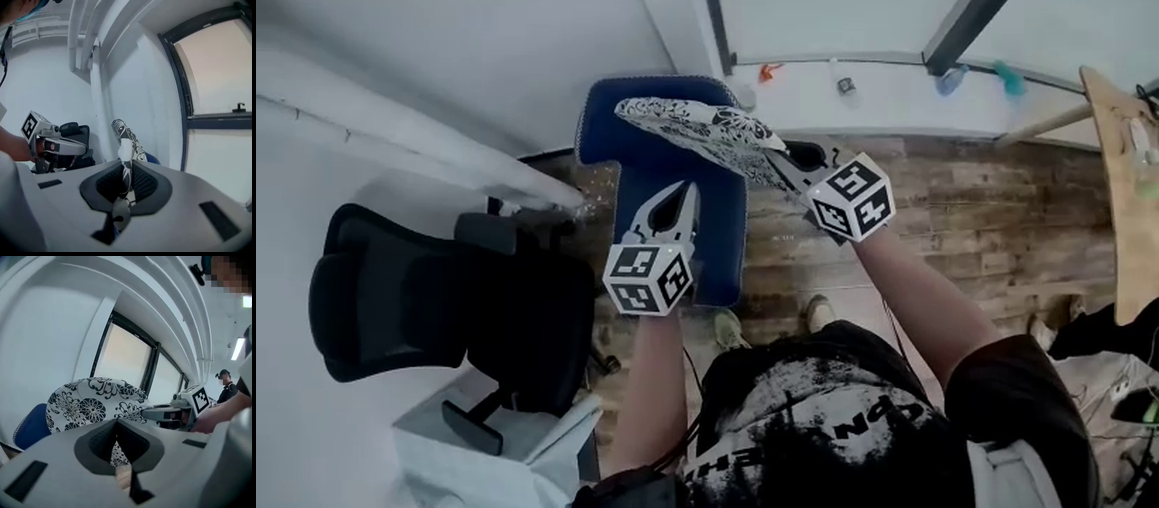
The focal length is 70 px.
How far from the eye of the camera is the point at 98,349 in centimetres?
68.0

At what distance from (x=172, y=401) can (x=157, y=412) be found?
0.082m

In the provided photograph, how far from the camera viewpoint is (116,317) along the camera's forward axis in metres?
0.710

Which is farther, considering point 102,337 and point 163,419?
point 102,337

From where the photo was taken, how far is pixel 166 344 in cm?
115.8

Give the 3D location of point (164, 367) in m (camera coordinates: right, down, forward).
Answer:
(0.805, -0.292, 1.499)

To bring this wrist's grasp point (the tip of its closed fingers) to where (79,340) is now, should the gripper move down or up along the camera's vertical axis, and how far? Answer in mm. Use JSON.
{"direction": "up", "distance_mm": 311}

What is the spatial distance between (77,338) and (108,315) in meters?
0.272

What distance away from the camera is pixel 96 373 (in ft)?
2.613

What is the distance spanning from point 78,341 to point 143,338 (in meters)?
0.903

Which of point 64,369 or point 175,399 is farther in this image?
point 64,369

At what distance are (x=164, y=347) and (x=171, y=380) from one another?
925 mm

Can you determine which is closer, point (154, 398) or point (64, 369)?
point (64, 369)

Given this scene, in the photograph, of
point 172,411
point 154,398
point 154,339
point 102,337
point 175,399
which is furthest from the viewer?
point 154,398

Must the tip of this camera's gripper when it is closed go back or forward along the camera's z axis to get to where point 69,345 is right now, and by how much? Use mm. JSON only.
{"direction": "forward", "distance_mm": 228}

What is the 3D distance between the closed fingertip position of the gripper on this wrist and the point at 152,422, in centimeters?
14.0

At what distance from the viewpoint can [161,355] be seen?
1393mm

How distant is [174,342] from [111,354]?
104.2 centimetres

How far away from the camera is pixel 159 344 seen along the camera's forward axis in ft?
3.845

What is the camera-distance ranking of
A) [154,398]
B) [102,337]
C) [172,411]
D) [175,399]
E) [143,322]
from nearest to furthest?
[172,411]
[175,399]
[102,337]
[143,322]
[154,398]

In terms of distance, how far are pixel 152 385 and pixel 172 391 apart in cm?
104.3

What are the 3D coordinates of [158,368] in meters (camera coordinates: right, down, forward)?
(0.615, -0.246, 1.377)

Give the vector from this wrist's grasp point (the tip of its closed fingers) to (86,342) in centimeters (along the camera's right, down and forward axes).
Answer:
(-22.1, -29.4, 26.9)

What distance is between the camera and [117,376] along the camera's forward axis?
954mm

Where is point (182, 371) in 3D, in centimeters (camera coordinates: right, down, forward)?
(177.0, -32.5, 209.0)

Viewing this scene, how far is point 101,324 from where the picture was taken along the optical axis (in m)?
0.403

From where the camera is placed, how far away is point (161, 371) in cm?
146.2
